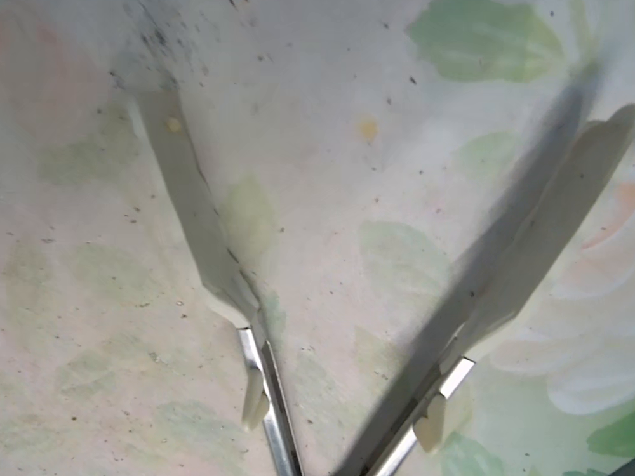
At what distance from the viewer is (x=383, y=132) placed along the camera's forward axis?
0.561ft

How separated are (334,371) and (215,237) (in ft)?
0.262

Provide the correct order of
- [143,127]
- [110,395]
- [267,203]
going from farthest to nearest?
[110,395]
[267,203]
[143,127]

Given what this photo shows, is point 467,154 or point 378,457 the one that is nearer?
point 467,154

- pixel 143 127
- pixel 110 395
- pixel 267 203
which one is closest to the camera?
pixel 143 127

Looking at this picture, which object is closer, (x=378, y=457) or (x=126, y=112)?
(x=126, y=112)

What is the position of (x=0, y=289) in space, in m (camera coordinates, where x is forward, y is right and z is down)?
(0.189, -0.148, 0.023)

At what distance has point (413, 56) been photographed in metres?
0.165

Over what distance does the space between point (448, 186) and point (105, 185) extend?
13.9 cm

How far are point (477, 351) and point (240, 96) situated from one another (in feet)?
0.419

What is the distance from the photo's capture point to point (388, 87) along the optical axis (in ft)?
0.549

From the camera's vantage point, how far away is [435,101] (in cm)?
16.8

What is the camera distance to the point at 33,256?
185mm

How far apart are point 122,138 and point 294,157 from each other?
69 mm

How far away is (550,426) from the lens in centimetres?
20.1

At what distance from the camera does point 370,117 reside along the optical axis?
0.170 meters

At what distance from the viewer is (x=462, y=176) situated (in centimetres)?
17.4

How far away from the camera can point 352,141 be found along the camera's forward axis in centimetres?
17.2

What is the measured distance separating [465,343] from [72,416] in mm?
195

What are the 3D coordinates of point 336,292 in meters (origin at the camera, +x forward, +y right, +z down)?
(0.187, 0.008, 0.024)

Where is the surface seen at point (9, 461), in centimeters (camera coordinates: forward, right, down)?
(21.5, -17.2, 11.6)

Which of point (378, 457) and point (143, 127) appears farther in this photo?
point (378, 457)

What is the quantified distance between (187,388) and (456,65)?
0.566 ft
